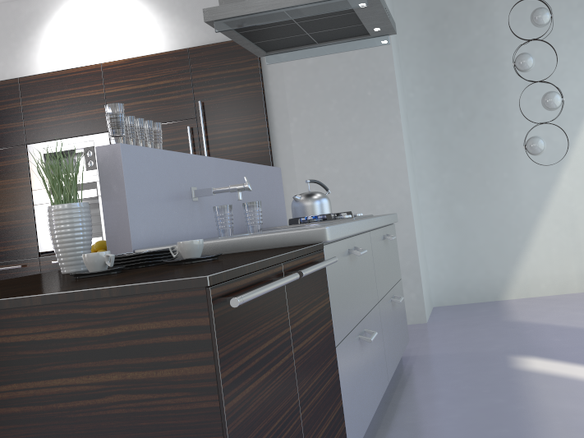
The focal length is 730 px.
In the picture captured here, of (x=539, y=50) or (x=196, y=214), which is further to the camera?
(x=539, y=50)

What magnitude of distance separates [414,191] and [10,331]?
4.91 metres

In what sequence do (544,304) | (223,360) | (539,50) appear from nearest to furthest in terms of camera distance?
1. (223,360)
2. (544,304)
3. (539,50)

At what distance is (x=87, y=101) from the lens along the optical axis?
641 cm

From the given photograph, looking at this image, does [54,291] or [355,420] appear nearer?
[54,291]

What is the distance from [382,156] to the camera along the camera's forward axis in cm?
585

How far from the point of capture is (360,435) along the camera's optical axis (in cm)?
273

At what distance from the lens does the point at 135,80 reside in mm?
6297

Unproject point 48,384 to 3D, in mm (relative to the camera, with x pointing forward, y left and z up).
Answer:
(1553, 501, -340)

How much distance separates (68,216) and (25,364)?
1118 mm

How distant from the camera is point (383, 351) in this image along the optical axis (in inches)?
140

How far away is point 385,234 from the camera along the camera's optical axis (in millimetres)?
4141

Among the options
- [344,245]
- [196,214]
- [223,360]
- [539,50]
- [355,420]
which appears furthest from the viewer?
[539,50]

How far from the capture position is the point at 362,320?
3079mm

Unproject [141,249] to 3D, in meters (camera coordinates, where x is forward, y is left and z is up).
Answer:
(2.68, 0.54, -0.11)

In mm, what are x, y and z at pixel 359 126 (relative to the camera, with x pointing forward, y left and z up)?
(5884, -548, 749)

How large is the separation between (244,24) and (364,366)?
73.8 inches

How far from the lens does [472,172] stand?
6507 millimetres

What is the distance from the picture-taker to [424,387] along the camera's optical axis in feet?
12.4

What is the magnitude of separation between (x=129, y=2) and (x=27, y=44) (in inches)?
40.5

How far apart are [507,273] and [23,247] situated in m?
4.31

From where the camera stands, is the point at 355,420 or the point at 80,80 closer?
the point at 355,420

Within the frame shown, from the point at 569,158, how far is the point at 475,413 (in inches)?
149
